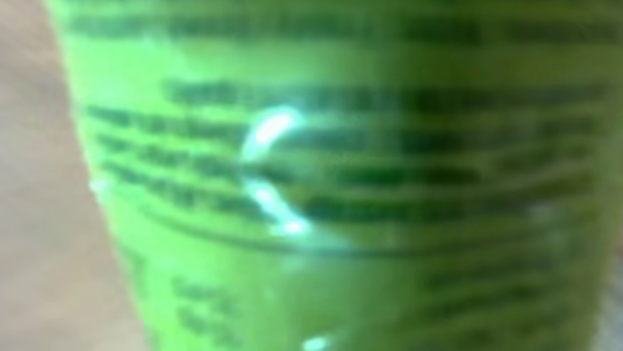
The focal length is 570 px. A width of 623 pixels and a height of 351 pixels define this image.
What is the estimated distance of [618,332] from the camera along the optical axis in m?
0.115

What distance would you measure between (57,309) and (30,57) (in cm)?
9.4

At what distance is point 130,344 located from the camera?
20.0cm

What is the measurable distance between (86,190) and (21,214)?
0.123 feet

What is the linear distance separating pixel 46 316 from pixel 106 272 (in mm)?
46

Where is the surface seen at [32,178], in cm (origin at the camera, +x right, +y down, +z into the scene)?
(-9.0, 0.1, 19.4)

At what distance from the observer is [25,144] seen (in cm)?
18.9

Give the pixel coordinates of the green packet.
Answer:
(369, 134)

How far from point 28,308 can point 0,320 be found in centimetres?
2.3

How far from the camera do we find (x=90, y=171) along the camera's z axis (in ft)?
0.586

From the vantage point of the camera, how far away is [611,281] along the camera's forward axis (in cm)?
11.2

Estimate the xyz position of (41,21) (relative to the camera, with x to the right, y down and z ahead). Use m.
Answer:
(-0.075, -0.043, 0.167)

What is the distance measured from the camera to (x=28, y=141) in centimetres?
18.8

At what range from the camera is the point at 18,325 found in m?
0.232

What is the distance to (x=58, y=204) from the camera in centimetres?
19.2
